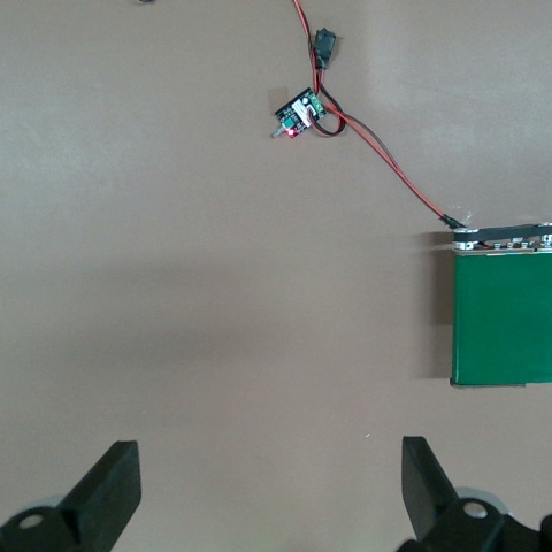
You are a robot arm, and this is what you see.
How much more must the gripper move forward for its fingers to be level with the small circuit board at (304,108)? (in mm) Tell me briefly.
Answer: 360 mm along the approach axis.
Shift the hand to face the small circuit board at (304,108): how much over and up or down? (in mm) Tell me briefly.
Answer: 12 mm to the right and 226 mm up, roughly.
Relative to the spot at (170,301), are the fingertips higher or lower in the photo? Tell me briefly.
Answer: In the photo, the fingertips appear lower than the spot at (170,301).
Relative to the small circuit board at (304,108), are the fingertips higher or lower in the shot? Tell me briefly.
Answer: The fingertips are lower in the shot.
